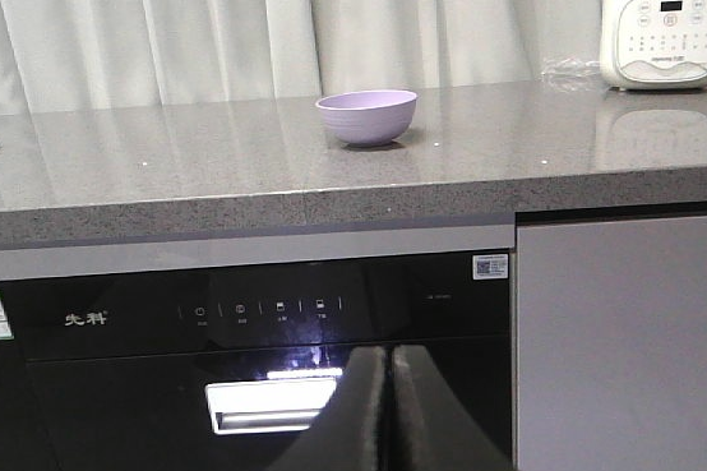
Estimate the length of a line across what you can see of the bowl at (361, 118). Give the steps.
Real size ≈ 11.2 cm
Endpoints: (323, 121), (412, 115)
Apparent size = sqrt((412 - 323)^2 + (121 - 115)^2) = 89 px
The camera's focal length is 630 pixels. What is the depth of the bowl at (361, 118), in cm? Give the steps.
Depth = focal length * real size / apparent size = 630 * 11.2 / 89 = 79.3 cm
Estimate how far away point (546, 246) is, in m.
0.70
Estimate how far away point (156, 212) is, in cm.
67.6
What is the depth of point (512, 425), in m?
0.80
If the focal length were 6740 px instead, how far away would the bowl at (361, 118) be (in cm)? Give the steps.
Depth = focal length * real size / apparent size = 6740 * 11.2 / 89 = 848.2 cm
